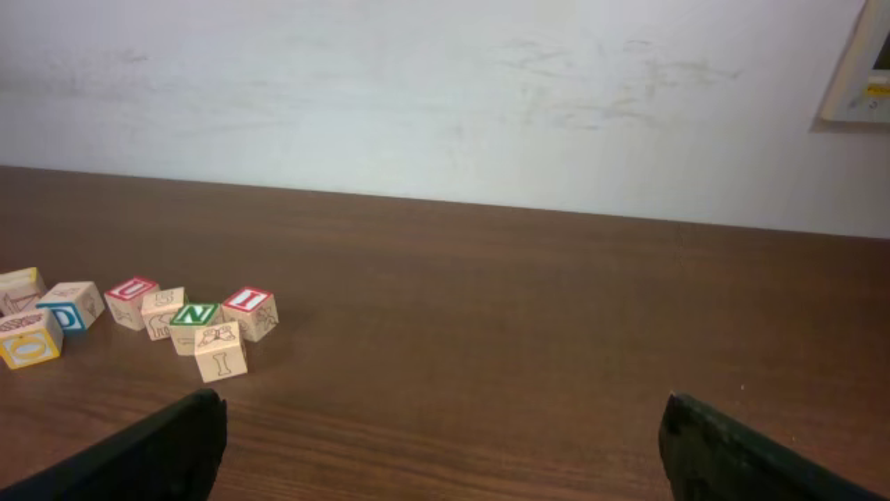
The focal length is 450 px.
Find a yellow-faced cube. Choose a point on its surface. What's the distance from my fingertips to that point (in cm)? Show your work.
Where the fingertips would meet: at (440, 415), depth ≈ 9.5 cm
Yellow-faced cube: at (32, 336), depth ≈ 33.4 cm
Ahead = object depth - fingertip depth = 33.4 - 9.5 = 23.9 cm
Right of the fingertips ≈ -30.5 cm
Down from the fingertips ≈ 3.0 cm
Distance = √(ahead² + right² + down²) = √(23.9² + (-30.5)² + 3.0²) = 38.9 cm
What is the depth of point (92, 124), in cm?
67.7
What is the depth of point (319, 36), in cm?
56.3
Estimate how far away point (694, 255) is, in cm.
52.1
